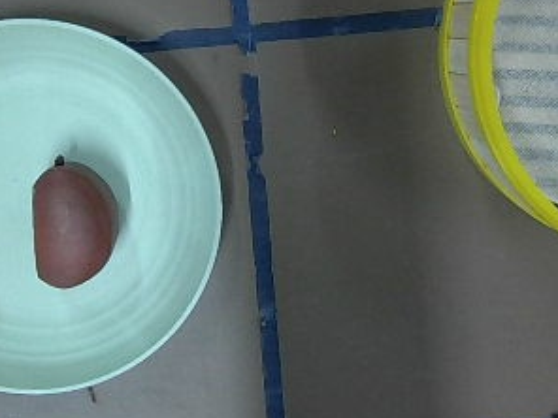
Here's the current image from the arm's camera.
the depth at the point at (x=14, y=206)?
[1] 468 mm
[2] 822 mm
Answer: [1] 468 mm
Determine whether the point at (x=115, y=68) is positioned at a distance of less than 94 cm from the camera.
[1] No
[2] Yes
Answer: [2] Yes
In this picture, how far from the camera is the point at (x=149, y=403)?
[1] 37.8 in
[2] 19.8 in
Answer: [2] 19.8 in
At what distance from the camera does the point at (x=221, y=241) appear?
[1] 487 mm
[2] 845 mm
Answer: [1] 487 mm
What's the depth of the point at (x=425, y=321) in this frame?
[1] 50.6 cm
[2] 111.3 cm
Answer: [1] 50.6 cm
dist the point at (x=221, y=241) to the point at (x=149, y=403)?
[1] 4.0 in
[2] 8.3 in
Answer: [1] 4.0 in
